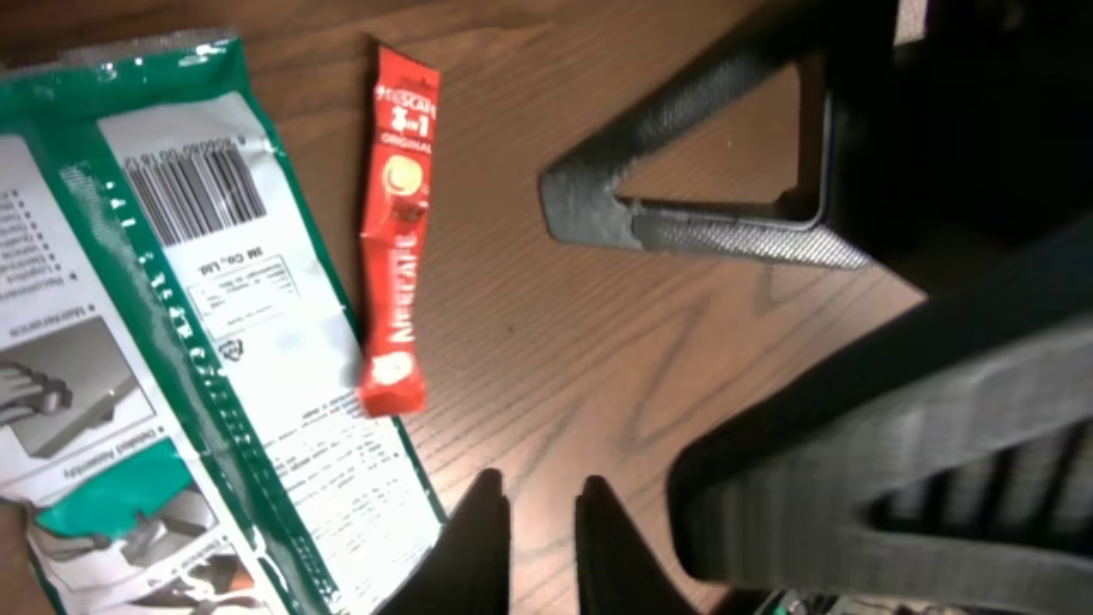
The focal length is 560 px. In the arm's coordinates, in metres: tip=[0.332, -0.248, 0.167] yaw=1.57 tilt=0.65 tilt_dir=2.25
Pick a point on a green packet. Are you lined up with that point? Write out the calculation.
Green packet: at (207, 477)
Going straight down, the gripper lands at: (351, 363)
Error right in the picture ≈ -0.054 m
Error up in the picture ≈ -0.037 m
Picture right, in the arm's axes = (cos(yaw), sin(yaw)) = (cos(1.57), sin(1.57)) = (0.001, 1.000)
Picture up, in the arm's axes = (-sin(yaw), cos(yaw)) = (-1.000, 0.001)
Move = error right × picture right + error up × picture up = -0.054 × (0.001, 1.000) + (-0.037) × (-1.000, 0.001) = (0.037, -0.054) m
Target = tip + move = (0.332, -0.248) + (0.037, -0.054) = (0.369, -0.302) m
Distance to move = √(0.037² + (-0.054)²) = 0.065 m
Lined up (within 0.02 m)? 0.065 ≥ 0.02, so no
